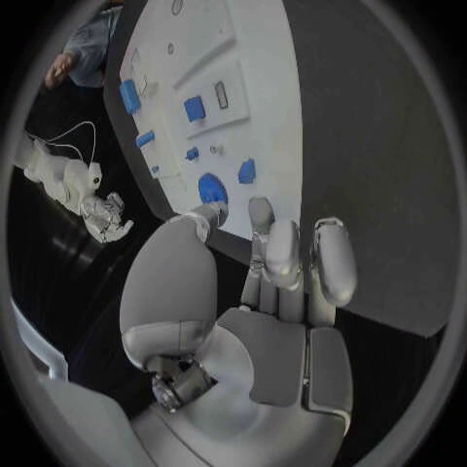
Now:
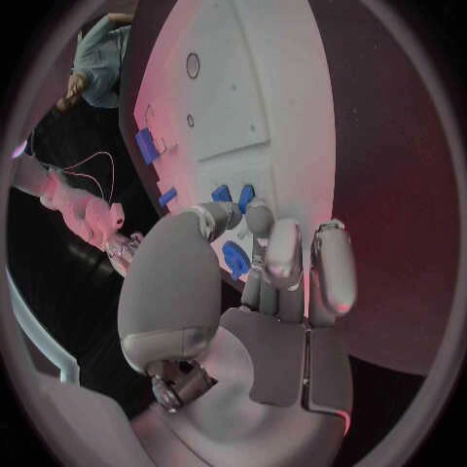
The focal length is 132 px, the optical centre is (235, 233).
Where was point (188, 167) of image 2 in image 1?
[165, 99]
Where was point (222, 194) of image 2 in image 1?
[194, 101]
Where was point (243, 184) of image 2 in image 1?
[214, 87]
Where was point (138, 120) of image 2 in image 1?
[123, 73]
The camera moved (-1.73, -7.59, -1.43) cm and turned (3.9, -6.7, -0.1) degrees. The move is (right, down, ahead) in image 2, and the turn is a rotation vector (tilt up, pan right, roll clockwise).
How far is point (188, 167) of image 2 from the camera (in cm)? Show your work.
In image 1: (165, 99)
Lens distortion: too large to triangulate
Depth by eye ≈ 18.7 cm
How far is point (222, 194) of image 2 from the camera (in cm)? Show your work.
In image 1: (194, 101)
Lens distortion: too large to triangulate
Depth by eye ≈ 14.4 cm
